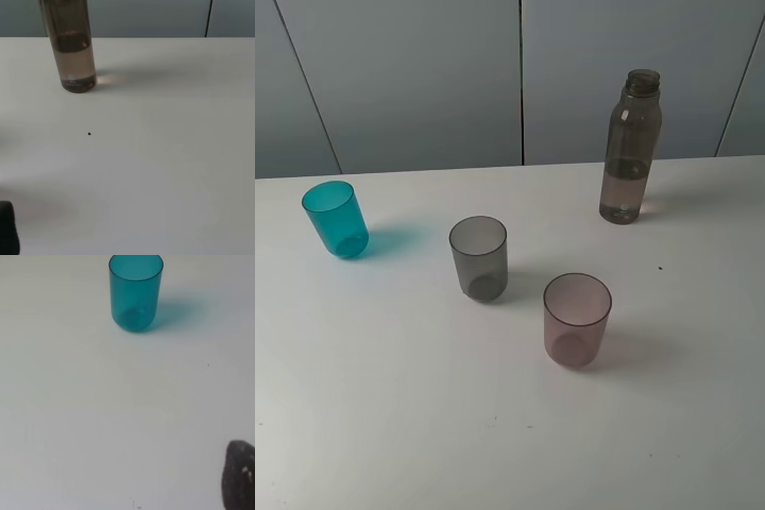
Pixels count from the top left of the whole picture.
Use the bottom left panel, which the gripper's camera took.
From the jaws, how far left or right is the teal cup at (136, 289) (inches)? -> Right: 2.6 in
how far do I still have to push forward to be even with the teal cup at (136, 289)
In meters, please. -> Approximately 0.322 m
